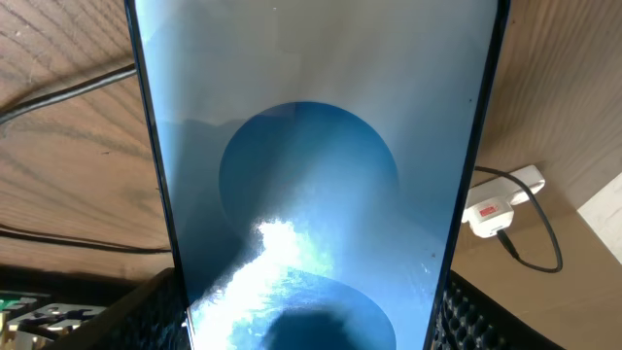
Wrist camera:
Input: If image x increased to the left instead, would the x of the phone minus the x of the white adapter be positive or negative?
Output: positive
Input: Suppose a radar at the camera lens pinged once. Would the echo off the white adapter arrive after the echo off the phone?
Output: yes
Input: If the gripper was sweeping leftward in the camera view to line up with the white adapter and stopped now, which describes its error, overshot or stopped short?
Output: overshot
